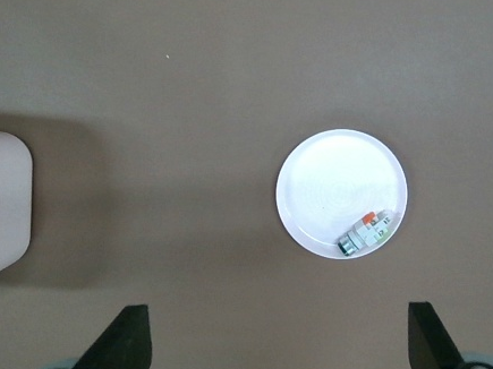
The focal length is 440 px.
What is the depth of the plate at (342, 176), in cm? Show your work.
Physical span ≈ 18.4 cm
Edge pixels: (277, 194), (407, 194)
Apparent span = 407 − 277 = 130 px
Distance from the camera = focal length × physical span ÷ apparent span = 440 × 18.4 ÷ 130 = 62.3 cm
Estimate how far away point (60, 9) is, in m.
0.631
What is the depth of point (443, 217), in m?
0.632
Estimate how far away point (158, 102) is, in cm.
63.5
